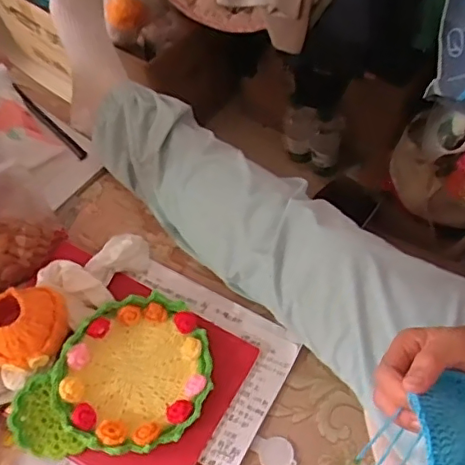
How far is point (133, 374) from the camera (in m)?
0.510
